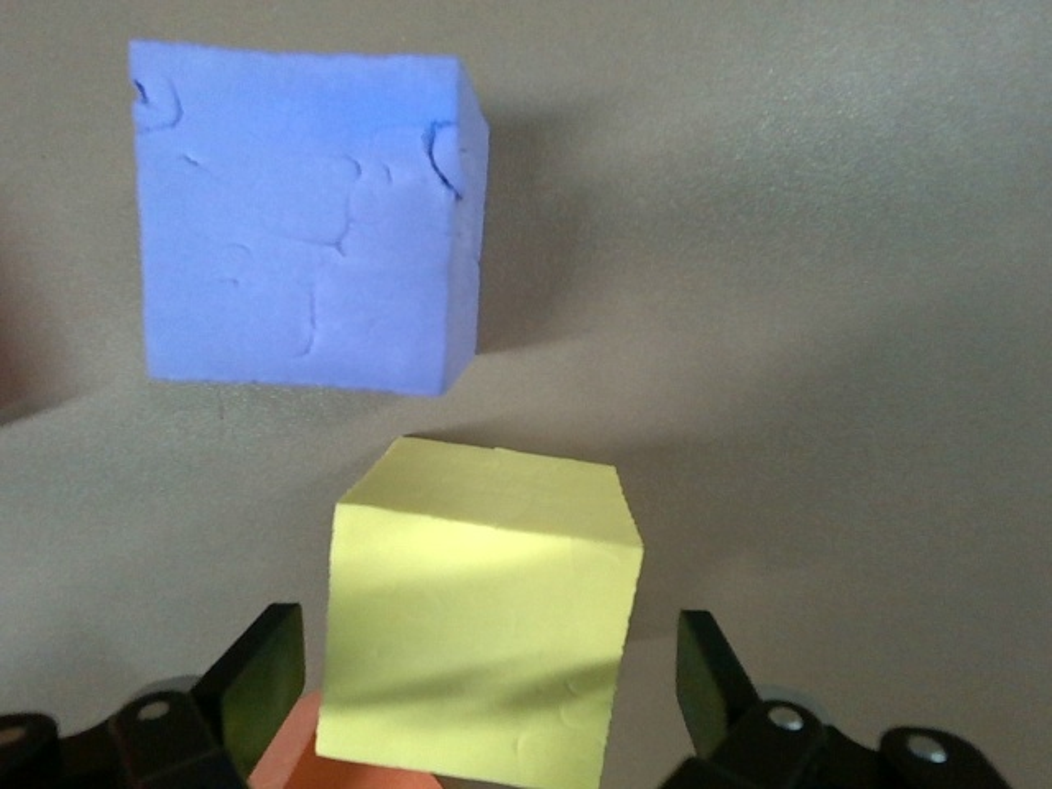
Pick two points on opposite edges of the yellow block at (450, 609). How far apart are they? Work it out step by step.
Real size ≈ 6.2 cm
Opposite edges: (329, 593), (626, 634)
Size in the image = √((626 − 329)² + (634 − 593)²) = 300 px
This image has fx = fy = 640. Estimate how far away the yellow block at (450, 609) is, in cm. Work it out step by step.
Depth = focal length × real size ÷ size in the image = 640 × 6.2 ÷ 300 = 13.2 cm
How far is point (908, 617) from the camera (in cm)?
19.5
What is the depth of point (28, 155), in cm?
17.4
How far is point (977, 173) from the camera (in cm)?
17.0
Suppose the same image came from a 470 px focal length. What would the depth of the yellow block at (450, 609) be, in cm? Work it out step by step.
Depth = focal length × real size ÷ size in the image = 470 × 6.2 ÷ 300 = 9.7 cm
